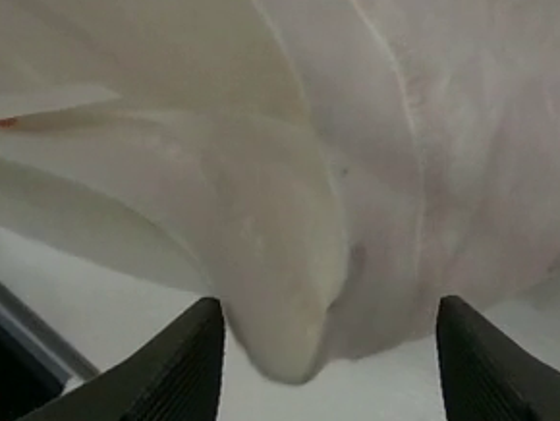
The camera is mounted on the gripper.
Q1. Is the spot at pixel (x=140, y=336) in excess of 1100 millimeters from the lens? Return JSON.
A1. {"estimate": false}

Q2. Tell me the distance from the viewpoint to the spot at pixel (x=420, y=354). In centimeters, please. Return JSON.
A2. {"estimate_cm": 32.6}

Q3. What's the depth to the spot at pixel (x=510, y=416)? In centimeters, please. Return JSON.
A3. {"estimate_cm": 9.2}

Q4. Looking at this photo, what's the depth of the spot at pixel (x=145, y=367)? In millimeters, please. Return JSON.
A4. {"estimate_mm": 110}

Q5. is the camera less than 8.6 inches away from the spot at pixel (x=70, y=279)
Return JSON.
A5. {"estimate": false}

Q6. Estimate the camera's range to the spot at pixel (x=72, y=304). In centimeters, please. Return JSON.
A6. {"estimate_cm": 47.3}

